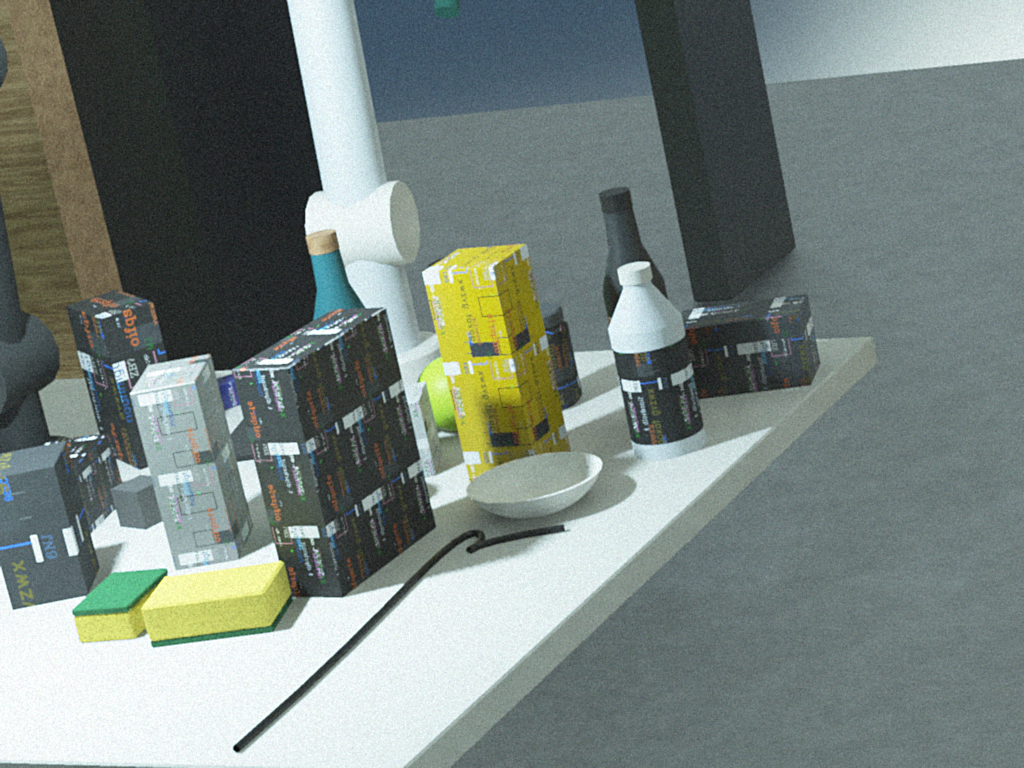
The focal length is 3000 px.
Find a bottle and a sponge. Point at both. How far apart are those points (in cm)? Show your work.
Bottle: at (654, 370), depth ≈ 273.9 cm
Sponge: at (217, 604), depth ≈ 254.2 cm
Offset across the image ≈ 42.9 cm
Depth offset = 273.9 − 254.2 = 19.7 cm
Distance = √(offset across the image² + depth offset²) = √(42.9² + 19.7²) = 47.2 cm
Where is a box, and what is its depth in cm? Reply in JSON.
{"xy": [192, 462], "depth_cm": 271.9}
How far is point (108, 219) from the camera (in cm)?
543.2
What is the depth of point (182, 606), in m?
2.55
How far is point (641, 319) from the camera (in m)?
2.73
